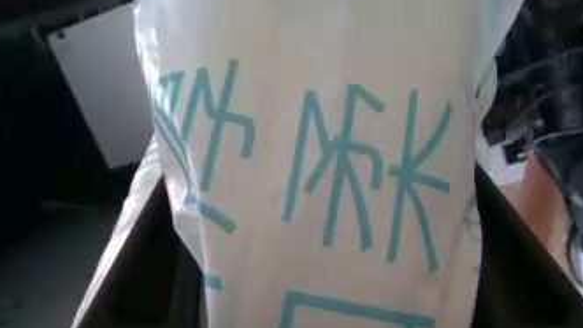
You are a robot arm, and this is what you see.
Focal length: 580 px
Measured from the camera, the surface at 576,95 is 51.5cm away.
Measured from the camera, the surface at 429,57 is 8.0cm away.
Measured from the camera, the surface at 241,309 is 7.7cm away.
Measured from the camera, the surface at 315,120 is 7.8cm away.
